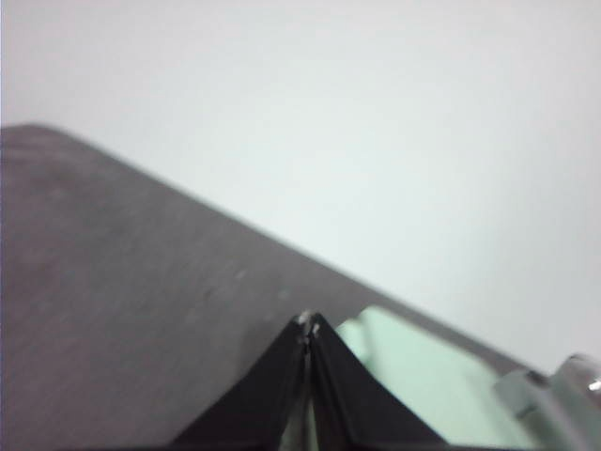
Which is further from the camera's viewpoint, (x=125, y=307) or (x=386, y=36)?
(x=386, y=36)

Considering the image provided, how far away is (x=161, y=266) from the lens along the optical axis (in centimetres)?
47.6

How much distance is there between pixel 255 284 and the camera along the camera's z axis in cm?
55.3

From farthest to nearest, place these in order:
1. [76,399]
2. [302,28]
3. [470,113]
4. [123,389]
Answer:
[470,113]
[302,28]
[123,389]
[76,399]

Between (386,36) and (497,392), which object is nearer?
(497,392)

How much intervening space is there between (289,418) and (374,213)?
676mm

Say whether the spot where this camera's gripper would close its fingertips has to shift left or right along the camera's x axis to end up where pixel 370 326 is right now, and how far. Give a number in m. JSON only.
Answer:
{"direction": "right", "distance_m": 0.058}

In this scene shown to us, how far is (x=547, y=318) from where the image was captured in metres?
0.832

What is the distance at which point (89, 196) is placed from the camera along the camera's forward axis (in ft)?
1.752

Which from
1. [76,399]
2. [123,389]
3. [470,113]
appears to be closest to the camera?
[76,399]

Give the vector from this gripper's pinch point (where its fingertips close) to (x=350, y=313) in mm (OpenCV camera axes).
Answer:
(62, 98, 500)

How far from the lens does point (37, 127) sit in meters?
0.641

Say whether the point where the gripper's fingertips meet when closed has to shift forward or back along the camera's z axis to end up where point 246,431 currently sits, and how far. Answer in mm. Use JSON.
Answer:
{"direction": "back", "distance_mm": 54}

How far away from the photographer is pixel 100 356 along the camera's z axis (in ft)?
1.056

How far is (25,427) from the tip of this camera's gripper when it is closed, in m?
0.224

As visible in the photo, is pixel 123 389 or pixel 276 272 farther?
pixel 276 272

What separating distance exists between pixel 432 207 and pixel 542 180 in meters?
0.193

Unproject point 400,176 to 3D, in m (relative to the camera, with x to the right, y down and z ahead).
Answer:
(0.160, -0.086, 0.731)

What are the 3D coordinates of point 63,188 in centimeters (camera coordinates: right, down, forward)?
(-29.6, -4.6, 52.1)

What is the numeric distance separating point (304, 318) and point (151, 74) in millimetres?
654

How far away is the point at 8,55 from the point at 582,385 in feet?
2.762

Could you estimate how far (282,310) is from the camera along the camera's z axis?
527mm

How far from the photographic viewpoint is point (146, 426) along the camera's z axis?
11.40 inches

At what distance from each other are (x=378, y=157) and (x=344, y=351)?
0.651 metres

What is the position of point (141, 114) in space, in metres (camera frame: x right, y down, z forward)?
(-0.264, -0.178, 0.680)

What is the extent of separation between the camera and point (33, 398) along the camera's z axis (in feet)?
0.869

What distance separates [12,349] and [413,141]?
0.611 metres
